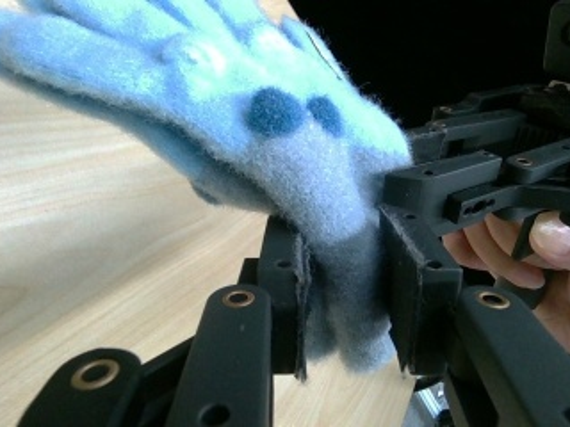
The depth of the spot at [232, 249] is 10.7 in.
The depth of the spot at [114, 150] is 9.4 in.
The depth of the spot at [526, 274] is 6.8 in.
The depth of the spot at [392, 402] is 12.6 in.
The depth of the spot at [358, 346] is 3.6 in.
